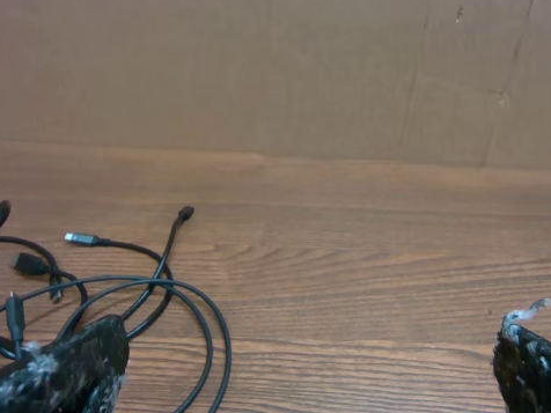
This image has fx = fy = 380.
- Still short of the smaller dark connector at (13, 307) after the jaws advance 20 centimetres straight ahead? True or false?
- false
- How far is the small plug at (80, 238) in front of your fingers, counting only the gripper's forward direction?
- roughly 25.5 centimetres
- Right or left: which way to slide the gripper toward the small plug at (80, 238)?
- left
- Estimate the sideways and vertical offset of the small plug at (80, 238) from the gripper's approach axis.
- 24.1 centimetres to the left / 12.5 centimetres down
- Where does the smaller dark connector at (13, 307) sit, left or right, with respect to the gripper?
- left
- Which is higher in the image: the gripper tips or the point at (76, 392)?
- the gripper tips
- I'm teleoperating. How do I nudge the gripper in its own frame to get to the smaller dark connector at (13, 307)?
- 20.6 centimetres to the left / 10.1 centimetres down / 12.6 centimetres forward
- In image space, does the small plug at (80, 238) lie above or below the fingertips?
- above
